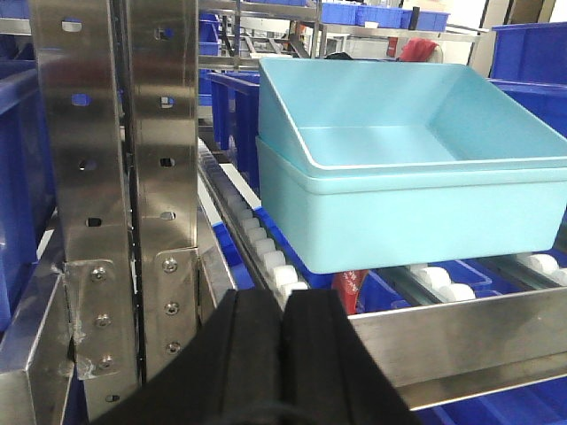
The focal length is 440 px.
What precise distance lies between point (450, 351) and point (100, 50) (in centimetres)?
36.3

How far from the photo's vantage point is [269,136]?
481mm

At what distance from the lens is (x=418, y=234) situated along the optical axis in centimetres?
43.7

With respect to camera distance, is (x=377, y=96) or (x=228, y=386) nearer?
(x=228, y=386)

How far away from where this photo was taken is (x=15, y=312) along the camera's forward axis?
12.58 inches

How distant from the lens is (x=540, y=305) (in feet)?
1.376

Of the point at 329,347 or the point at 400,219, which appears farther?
the point at 400,219

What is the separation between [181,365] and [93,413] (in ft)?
1.371

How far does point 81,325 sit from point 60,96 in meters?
0.204

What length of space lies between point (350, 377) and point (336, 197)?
315 millimetres

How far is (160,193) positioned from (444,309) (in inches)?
9.74

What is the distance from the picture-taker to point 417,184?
0.407 meters

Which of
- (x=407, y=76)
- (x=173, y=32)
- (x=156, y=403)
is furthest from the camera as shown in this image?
(x=407, y=76)

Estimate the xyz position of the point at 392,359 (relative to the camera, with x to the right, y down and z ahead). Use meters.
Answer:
(0.096, 0.136, 0.357)

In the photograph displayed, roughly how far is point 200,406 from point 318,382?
21 millimetres

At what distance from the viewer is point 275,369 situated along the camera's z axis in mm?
84

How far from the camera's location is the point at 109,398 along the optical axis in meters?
0.424

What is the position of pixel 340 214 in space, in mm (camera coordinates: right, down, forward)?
(61, 20, 399)

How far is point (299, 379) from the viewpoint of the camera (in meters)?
0.079

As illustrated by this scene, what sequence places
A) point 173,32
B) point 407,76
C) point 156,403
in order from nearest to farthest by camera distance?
point 156,403, point 173,32, point 407,76

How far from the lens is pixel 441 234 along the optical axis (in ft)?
1.468

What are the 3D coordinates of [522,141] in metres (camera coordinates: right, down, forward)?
(0.297, -0.062, 0.528)

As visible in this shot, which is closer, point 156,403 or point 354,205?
point 156,403
